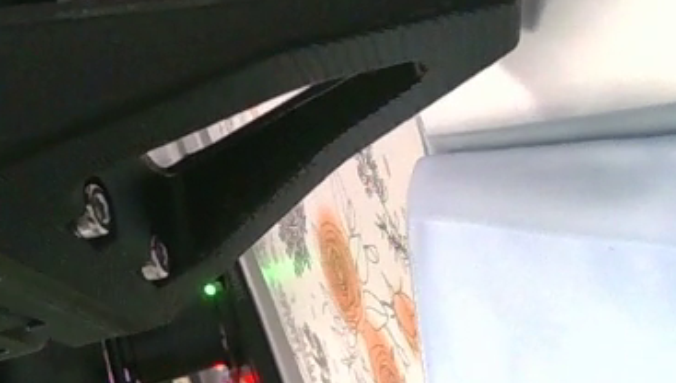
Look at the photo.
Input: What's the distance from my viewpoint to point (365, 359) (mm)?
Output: 268
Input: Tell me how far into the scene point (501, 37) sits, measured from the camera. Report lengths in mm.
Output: 110
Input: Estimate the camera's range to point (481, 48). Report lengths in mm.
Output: 110
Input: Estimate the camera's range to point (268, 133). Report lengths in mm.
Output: 122
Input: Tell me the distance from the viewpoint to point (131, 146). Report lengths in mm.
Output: 91
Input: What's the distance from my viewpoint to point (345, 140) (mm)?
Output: 117
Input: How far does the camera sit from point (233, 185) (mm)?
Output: 124
